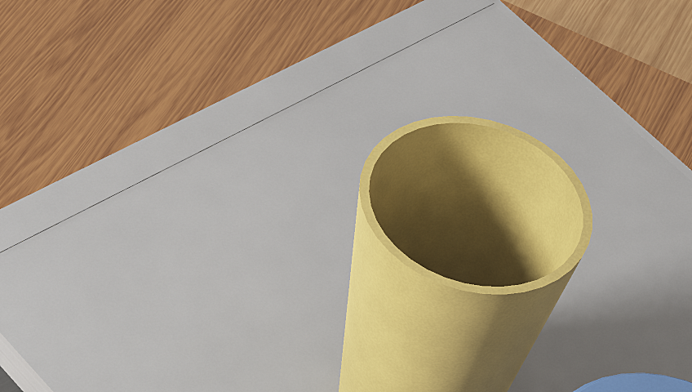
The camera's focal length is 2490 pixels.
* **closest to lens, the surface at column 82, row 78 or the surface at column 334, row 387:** surface at column 334, row 387
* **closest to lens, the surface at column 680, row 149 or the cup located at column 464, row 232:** cup located at column 464, row 232
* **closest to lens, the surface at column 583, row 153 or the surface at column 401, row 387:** surface at column 401, row 387
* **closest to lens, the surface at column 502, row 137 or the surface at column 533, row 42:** surface at column 502, row 137
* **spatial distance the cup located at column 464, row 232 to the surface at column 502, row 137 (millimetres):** 42
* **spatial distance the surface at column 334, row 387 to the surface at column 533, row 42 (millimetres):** 195
